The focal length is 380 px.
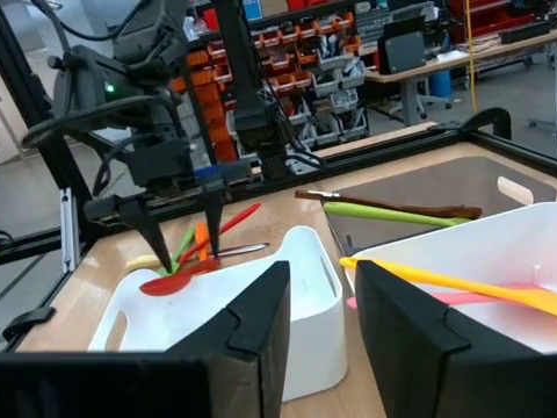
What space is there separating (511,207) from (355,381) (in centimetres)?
25.3

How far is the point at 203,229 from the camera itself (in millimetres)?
629

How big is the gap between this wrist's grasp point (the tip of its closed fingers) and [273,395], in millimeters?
43

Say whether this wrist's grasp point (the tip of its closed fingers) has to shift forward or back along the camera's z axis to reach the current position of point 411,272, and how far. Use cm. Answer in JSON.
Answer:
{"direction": "forward", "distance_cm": 18.0}

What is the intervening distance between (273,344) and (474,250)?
0.971 ft

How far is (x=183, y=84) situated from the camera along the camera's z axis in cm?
257.1

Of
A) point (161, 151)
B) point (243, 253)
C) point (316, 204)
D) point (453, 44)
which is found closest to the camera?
point (161, 151)

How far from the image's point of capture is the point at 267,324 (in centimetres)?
6.7

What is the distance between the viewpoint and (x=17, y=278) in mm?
2553

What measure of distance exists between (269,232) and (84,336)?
27.5 cm

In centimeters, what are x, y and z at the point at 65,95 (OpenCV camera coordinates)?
(-20.1, -10.7, 35.4)

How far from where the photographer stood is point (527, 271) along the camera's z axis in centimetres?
32.7

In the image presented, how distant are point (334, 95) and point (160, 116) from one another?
1.94 m

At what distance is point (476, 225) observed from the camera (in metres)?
0.31

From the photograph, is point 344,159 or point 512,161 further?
point 344,159

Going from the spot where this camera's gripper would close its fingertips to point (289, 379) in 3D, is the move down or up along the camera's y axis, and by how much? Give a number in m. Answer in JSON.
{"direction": "down", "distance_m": 0.109}

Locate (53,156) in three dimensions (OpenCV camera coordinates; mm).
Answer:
(-387, -91, 648)

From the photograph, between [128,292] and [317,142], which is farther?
[317,142]

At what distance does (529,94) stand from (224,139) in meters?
3.03

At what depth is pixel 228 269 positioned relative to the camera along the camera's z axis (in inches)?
15.06

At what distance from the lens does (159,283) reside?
0.37 meters

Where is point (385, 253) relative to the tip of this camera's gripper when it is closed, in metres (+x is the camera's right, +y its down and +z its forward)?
(0.076, 0.018, 0.198)

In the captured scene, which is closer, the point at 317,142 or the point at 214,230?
the point at 214,230

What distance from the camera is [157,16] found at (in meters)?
0.42

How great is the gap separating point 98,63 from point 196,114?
7.643 ft

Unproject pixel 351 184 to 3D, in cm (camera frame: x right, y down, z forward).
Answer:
(12.9, -4.4, 66.3)

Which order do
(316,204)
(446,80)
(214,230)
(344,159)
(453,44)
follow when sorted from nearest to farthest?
(214,230)
(316,204)
(344,159)
(453,44)
(446,80)
